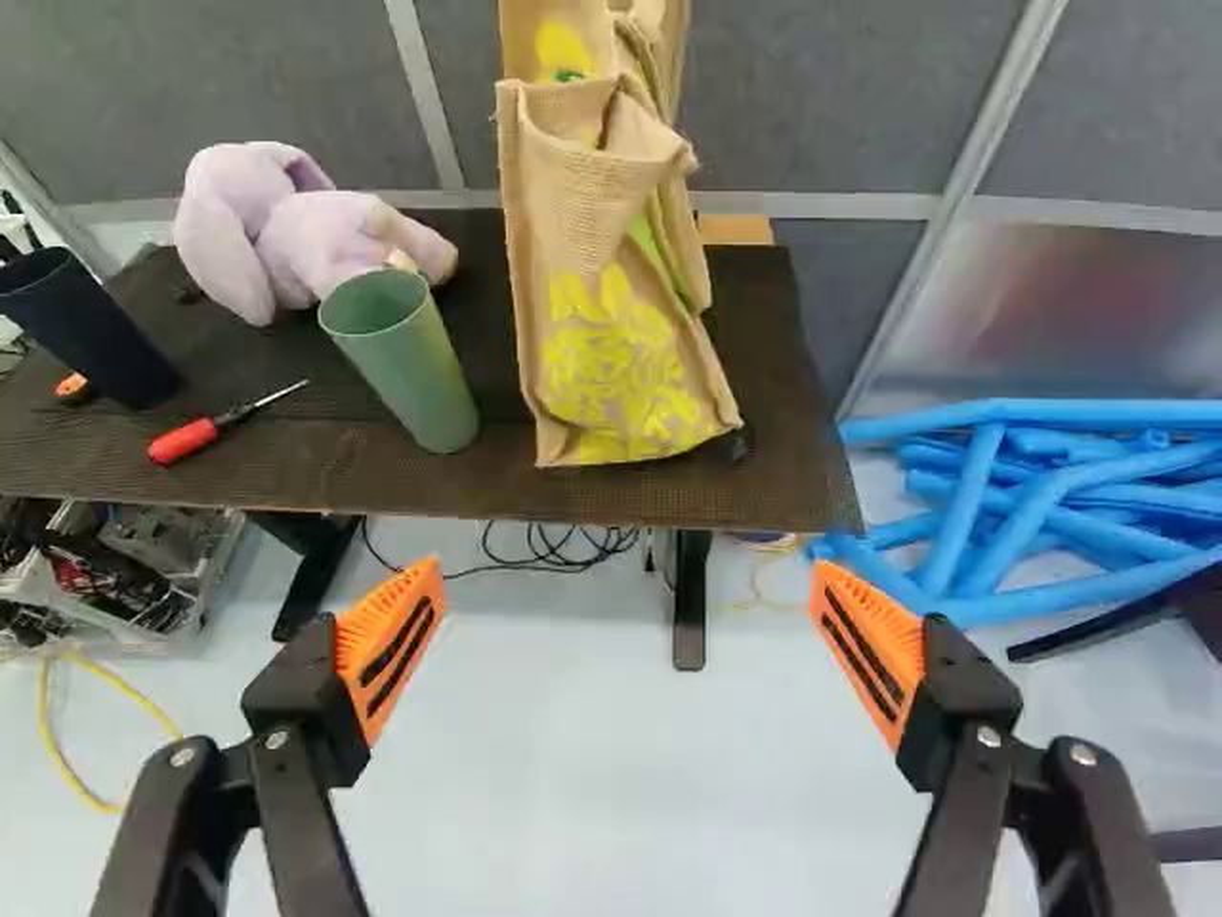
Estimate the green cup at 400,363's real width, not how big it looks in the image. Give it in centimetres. 8.4 centimetres
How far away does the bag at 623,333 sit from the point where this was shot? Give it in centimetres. 30.2 centimetres
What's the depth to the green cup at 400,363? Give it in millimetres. 380 millimetres
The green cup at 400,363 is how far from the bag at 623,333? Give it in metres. 0.202 metres
